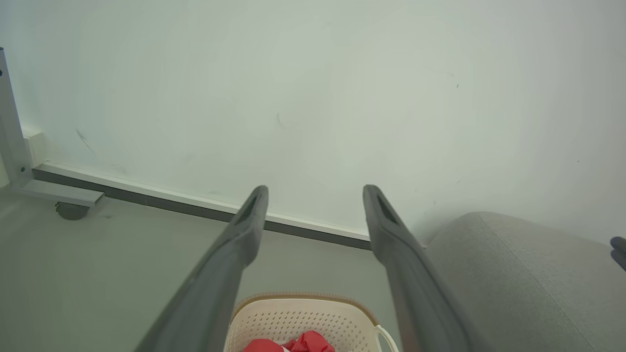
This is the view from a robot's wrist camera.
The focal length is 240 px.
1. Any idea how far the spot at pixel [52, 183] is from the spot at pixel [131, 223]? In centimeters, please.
20.8
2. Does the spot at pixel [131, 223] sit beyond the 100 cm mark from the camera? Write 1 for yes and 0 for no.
0
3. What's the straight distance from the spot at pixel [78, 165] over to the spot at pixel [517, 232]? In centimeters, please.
106.6
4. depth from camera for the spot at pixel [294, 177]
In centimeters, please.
62.6
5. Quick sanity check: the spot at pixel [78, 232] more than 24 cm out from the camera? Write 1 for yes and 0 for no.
1
